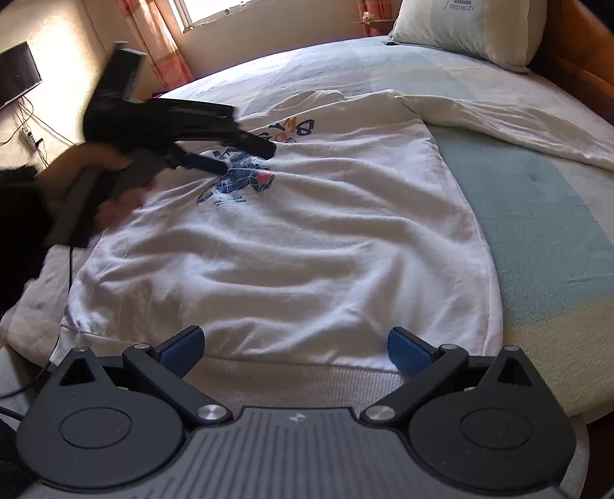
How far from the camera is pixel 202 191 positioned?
303 mm

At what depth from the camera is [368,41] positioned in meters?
0.949

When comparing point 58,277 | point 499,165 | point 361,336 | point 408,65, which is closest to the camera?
point 361,336

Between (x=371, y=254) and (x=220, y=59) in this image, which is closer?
(x=371, y=254)

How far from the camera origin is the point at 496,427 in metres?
0.043

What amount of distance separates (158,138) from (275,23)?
2.453 metres

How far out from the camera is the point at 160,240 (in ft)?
0.878

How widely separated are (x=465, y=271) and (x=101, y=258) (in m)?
0.363

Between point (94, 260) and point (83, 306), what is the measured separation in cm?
7.6

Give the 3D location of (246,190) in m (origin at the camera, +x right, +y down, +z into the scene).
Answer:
(-0.051, -0.074, 0.277)

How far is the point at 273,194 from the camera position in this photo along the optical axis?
26.1 centimetres

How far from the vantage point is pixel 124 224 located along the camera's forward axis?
0.321m

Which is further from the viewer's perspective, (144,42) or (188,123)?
(144,42)

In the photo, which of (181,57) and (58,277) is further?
(181,57)

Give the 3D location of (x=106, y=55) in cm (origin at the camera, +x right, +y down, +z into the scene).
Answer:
(-179.1, -195.2, 165.6)

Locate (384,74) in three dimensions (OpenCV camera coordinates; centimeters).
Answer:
(17.8, -39.3, 47.8)

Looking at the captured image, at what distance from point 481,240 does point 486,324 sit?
64 mm

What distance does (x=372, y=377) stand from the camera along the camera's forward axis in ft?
0.446

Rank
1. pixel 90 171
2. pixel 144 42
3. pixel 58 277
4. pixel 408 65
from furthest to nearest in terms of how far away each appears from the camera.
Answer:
pixel 144 42 → pixel 408 65 → pixel 58 277 → pixel 90 171

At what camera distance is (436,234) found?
0.594 feet

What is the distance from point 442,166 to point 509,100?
0.287 m

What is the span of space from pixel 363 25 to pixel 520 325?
7.986ft

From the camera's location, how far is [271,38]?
1.848 metres
